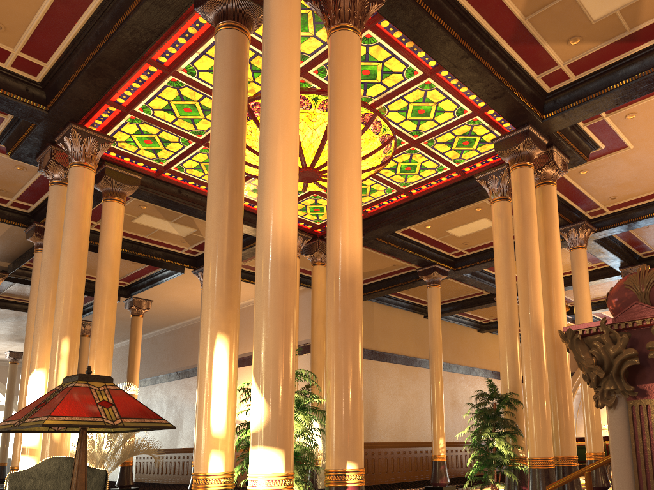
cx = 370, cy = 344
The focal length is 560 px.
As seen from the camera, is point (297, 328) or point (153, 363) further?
point (153, 363)

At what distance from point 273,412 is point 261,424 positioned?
13 centimetres

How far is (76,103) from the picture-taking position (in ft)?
25.2

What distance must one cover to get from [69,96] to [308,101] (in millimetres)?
3220

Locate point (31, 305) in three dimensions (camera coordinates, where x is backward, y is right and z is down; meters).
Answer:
(-11.44, -7.00, -0.80)

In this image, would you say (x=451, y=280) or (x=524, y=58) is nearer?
(x=524, y=58)

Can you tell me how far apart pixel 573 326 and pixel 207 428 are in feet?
12.7

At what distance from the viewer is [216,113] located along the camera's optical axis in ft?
18.0

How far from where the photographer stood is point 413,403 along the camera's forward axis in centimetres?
1964

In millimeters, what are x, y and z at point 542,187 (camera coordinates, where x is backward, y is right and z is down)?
(-9207, 2813, -2588)

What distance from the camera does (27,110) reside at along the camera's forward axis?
7824 mm

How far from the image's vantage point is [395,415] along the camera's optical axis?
18825 millimetres

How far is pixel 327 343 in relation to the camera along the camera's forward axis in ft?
17.0

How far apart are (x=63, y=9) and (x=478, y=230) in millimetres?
9300

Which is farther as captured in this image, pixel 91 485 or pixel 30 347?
pixel 30 347

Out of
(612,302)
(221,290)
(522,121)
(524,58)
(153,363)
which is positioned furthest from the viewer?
(153,363)

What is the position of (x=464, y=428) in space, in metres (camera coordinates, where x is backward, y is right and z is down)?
(-21.84, 3.74, 3.33)

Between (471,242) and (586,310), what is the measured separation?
3541 millimetres

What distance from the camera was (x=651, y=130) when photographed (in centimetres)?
924

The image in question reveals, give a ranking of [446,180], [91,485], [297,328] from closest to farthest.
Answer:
1. [91,485]
2. [446,180]
3. [297,328]

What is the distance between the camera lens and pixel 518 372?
30.1ft

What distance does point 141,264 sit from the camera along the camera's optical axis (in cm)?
1512

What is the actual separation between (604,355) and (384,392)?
17.0 m
